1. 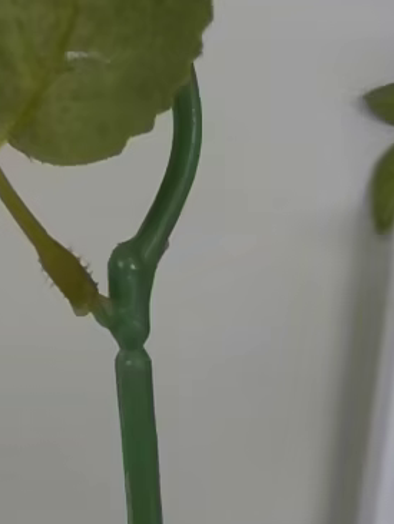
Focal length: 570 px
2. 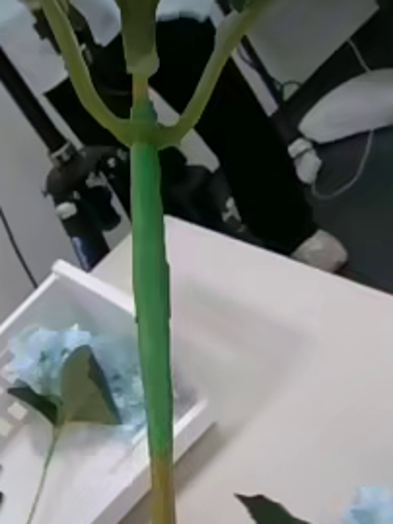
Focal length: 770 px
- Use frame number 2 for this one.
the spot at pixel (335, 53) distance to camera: 2.821 m.
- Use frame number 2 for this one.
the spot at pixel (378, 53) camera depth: 2.673 m.
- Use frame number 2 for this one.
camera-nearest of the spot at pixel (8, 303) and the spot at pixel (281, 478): The spot at pixel (281, 478).
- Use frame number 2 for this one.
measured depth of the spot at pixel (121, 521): 0.674 m.
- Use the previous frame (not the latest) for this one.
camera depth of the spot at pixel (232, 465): 0.431 m.
